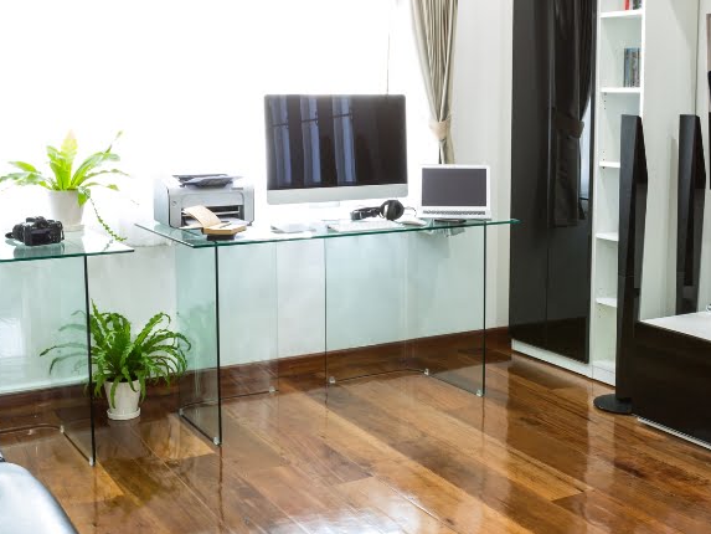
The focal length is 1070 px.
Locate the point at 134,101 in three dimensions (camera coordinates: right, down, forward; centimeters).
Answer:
(-90, -68, 447)

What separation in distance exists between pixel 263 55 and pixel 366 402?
61.4 inches

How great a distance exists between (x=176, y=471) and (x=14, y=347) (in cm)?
78

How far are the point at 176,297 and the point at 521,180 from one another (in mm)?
1701

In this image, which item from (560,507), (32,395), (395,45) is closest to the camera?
(560,507)

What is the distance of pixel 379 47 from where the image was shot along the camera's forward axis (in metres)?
4.93

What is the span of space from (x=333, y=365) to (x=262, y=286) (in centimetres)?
52

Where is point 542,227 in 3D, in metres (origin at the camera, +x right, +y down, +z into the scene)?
(0.87, -0.18, 4.94)

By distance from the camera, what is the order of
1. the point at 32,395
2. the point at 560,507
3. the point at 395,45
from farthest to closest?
the point at 395,45, the point at 32,395, the point at 560,507

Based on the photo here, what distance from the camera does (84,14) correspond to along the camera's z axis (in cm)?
433

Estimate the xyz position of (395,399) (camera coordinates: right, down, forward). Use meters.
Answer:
(0.17, 0.56, 4.56)

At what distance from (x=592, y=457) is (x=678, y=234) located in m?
1.05

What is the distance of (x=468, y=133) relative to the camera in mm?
5189

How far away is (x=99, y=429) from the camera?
14.0ft

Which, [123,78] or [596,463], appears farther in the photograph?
[123,78]

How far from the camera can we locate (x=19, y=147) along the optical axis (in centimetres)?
427

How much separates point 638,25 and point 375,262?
1.55m

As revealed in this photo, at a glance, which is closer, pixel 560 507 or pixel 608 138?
pixel 560 507

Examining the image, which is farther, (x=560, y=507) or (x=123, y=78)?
(x=123, y=78)

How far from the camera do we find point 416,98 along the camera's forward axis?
5027 mm

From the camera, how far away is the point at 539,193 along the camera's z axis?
194 inches

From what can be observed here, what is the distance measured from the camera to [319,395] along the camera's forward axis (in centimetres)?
467

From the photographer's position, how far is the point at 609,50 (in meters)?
4.55
